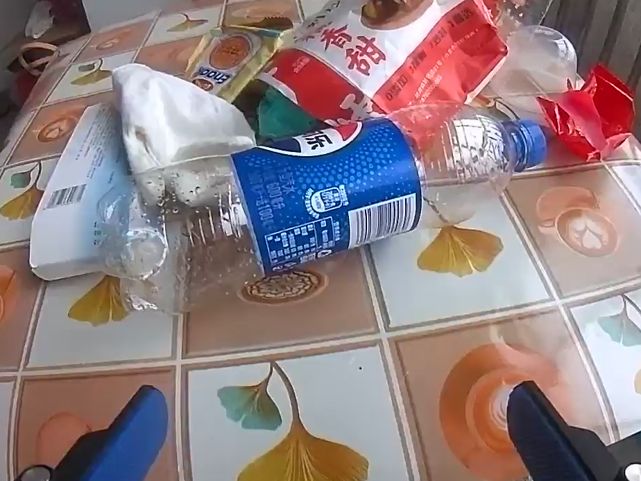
Operator: Can the hand, opened 50 mm, get around the blue label?
1. No
2. Yes
Robot: 1.
Operator: So which is further, the blue label or the red wrapper at pixel (592, 119)?
1. the blue label
2. the red wrapper
Robot: 2.
